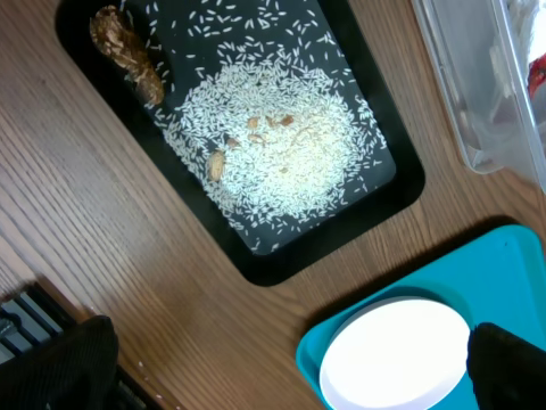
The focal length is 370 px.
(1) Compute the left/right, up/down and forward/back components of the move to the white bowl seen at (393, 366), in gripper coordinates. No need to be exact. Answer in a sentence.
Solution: The TCP reaches the white bowl seen at (393, 366) after a tool-frame translation of 12 centimeters to the right, 30 centimeters down and 25 centimeters forward.
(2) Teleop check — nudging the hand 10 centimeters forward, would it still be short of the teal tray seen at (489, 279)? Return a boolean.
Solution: True
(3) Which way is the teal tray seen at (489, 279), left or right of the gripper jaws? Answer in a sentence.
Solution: In the photo, the teal tray seen at (489, 279) is found to the right of the gripper.
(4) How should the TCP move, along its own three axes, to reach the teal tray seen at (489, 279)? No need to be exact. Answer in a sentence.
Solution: The fingertips will meet the teal tray seen at (489, 279) after a gripper-frame move of 23 centimeters to the right, 20 centimeters down and 28 centimeters forward.
